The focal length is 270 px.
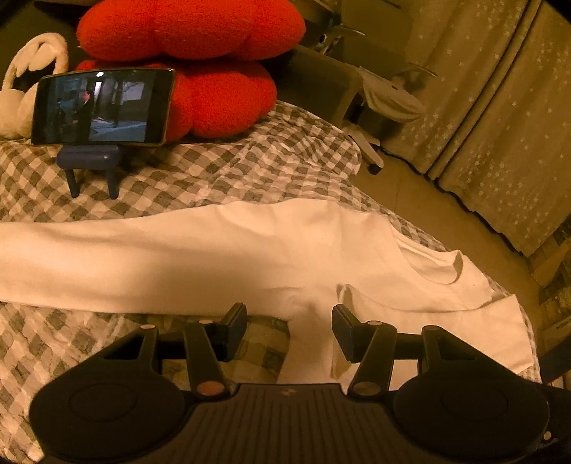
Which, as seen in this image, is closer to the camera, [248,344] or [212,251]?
[248,344]

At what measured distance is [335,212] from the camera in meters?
0.280

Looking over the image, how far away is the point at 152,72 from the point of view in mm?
186

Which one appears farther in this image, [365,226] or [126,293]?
[365,226]

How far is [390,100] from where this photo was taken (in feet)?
3.318

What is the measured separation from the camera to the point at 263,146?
36.3 centimetres

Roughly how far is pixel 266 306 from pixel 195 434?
0.515ft

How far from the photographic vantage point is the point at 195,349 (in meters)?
0.078

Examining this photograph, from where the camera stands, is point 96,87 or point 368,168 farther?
point 368,168

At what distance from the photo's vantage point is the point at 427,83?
1293 mm

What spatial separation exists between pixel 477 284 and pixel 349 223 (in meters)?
0.229

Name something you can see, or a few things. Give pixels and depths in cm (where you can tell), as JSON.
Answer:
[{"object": "white garment", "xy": [221, 250], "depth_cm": 22.4}, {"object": "neckline", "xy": [439, 268], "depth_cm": 31.7}, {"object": "bed", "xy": [250, 168], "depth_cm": 32.7}, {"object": "phone", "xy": [104, 107], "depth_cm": 18.4}, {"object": "small dark stand", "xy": [89, 164], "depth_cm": 19.5}, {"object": "white soft toy", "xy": [15, 114]}]

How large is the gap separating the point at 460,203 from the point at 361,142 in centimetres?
98.5

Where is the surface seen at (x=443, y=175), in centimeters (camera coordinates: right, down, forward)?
(109.4, -51.6, 160.0)

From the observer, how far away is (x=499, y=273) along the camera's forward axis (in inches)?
52.33

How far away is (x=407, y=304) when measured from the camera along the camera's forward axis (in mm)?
252

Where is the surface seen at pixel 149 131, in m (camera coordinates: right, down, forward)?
(-0.132, -0.112, 0.211)

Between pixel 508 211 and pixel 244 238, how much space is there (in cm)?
212.9
